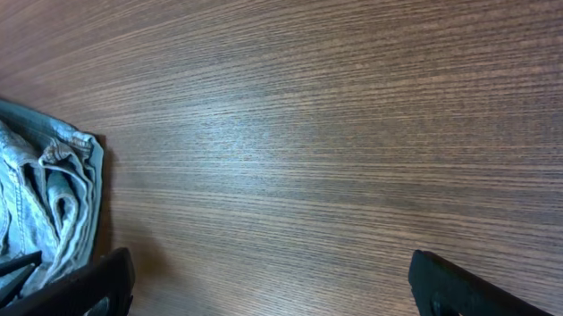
Q: does the shorts at [39, 203] sit further than 20 centimetres away from the lens
A: yes
Q: Quick one: how much further out is the surface at [159, 157] than the surface at [501, 209]? [cm] A rough figure will do. Digits only.
A: 10
Q: Measure how far the surface at [374, 148] and the surface at [159, 157] are from each other. [cm] A rough figure will do. Digits only.
A: 17
Q: When you look at this picture and think about how far things are from the camera, which would you say is nearer, the surface at [128, 22] or the surface at [31, 37]?
A: surface at [128, 22]
Q: Between the shorts at [39, 203] and the surface at [501, 209], how far is it? [cm] A rough figure will do. Digits only.
A: 36
Q: distance camera the surface at [127, 217]
[cm] A rough figure will do. Digits only.
A: 26
Q: How far is the surface at [374, 148] from me, looking through this camera? [cm] A rough figure will do. Digits only.
A: 16
